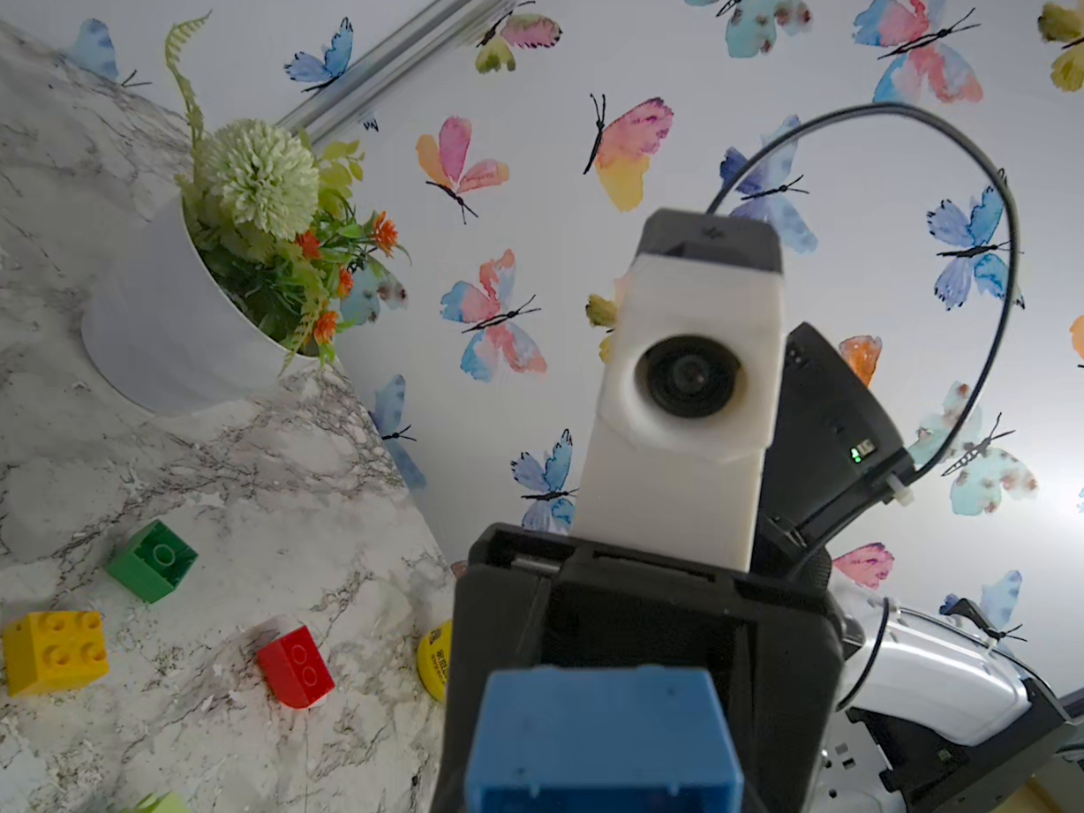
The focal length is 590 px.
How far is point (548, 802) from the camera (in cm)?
6.7
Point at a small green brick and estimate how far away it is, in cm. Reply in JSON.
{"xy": [159, 557], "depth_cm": 36.6}
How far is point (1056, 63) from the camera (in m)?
0.634
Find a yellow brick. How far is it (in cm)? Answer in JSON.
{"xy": [53, 642], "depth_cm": 28.8}
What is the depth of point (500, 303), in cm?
75.3
